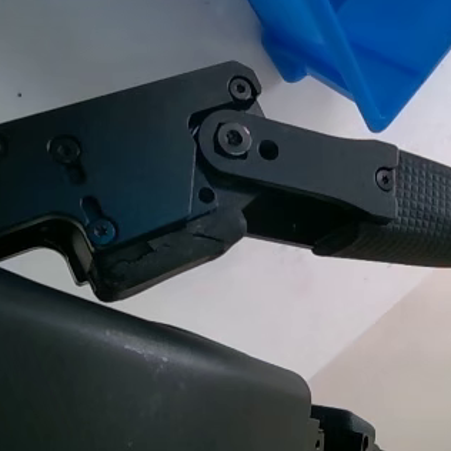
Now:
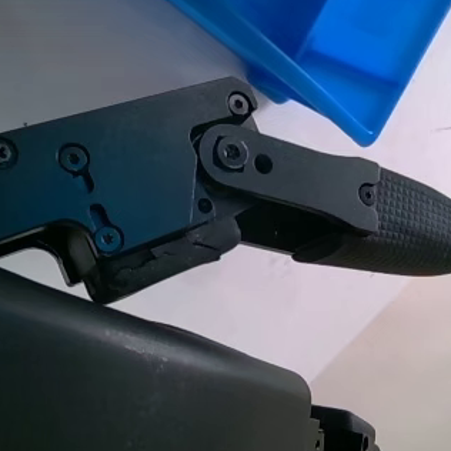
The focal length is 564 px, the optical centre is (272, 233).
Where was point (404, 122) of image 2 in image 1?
[431, 109]
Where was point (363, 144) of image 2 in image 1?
[374, 129]
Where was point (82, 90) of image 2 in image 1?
[87, 62]
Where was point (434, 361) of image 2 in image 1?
out of view
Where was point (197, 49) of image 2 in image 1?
[211, 24]
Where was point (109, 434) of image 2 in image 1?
on the gripper
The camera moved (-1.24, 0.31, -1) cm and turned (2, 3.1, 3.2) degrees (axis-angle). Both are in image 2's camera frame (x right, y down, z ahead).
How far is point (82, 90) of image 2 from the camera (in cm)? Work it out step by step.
Same point in image 1: (87, 62)
Lens distortion: small
Without the rotation = (87, 62) rotated by (-2, -3.1, -3.2) degrees = (46, 92)
Shift in x = 46 - 82 = -36 px
Pixels from centre = 46 - 272 = -226 px
Depth = (focal length · move right - pixels from centre · move ahead) / shift = (564 · (-1.24) - (-226) · (-1)) / (-36) = (-699.36 - 226) / (-36) = -925.36 / (-36) = 25.7 cm
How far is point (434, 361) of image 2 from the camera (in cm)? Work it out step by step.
Same point in image 1: out of view, so can't triangulate
Depth by eye ≈ 86.9 cm
